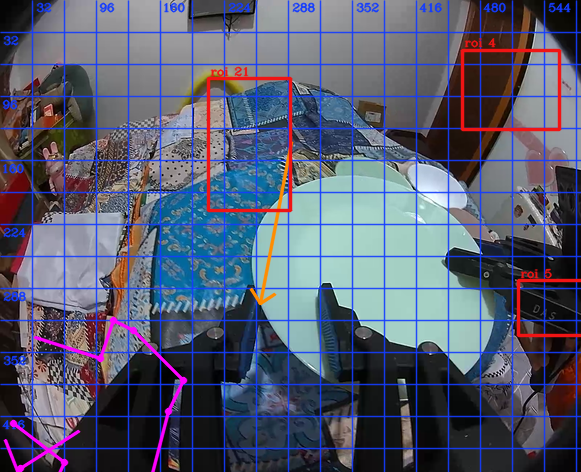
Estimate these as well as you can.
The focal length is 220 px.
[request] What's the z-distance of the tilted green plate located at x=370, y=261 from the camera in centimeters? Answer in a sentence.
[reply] It's roughly 14.6 centimetres from the lens.
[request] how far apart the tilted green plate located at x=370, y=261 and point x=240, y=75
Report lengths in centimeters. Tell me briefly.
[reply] Around 157.2 centimetres, point to point.
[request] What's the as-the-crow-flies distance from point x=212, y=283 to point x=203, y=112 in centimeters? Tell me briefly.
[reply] approx 71.1 centimetres
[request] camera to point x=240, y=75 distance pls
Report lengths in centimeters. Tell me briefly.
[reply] 120.1 centimetres from the camera.
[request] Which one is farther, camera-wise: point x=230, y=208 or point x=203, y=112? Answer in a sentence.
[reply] It would be point x=203, y=112.
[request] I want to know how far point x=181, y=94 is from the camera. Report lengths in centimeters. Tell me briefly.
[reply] Looks like 115.5 centimetres.
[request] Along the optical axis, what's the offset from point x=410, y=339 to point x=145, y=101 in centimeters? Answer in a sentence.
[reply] Point x=145, y=101 sits 96.6 centimetres further back.
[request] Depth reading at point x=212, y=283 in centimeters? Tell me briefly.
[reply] Roughly 26.2 centimetres from the viewpoint.
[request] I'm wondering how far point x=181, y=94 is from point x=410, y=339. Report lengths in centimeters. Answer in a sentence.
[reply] They're about 167.1 centimetres apart.
